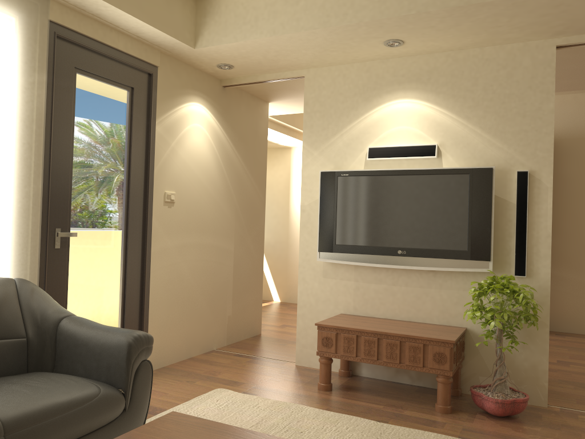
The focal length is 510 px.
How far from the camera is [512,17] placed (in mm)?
3267

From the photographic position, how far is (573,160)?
6363 mm

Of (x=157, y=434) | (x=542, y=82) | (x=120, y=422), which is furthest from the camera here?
(x=542, y=82)

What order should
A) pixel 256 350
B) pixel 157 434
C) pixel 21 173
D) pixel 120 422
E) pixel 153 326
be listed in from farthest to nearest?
1. pixel 256 350
2. pixel 153 326
3. pixel 21 173
4. pixel 120 422
5. pixel 157 434

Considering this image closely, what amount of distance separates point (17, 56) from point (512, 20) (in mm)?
3106

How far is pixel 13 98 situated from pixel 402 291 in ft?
9.89

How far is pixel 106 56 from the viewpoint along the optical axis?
12.0 feet

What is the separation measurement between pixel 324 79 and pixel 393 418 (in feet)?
9.07

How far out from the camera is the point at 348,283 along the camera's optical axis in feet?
13.9

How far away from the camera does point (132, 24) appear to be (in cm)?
358

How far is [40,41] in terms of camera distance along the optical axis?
314cm

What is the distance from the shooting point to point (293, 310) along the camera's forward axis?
24.1 feet

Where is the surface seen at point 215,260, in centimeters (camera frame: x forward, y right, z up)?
(488, -74, -40)

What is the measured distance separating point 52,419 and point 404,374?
8.88 ft

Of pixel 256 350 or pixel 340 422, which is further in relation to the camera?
pixel 256 350

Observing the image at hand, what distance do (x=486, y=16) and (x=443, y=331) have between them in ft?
7.03

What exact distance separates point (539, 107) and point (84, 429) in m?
3.47

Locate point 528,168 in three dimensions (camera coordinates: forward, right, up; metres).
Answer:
(3.64, 1.70, 0.36)

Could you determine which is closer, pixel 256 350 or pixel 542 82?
pixel 542 82

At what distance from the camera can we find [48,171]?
3.23 metres

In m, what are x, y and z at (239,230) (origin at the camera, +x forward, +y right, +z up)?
(5.23, -0.55, -0.11)

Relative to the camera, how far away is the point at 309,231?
441 cm

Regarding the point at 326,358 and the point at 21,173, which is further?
the point at 326,358
